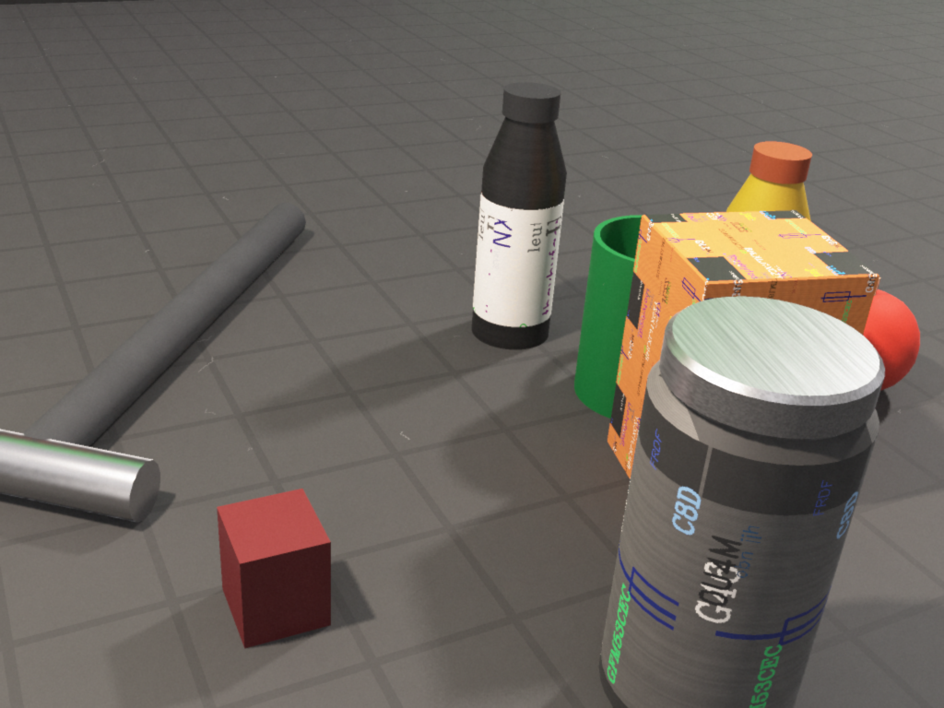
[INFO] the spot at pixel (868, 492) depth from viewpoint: 50.4 cm
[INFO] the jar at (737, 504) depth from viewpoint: 30.4 cm
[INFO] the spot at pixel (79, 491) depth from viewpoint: 43.9 cm
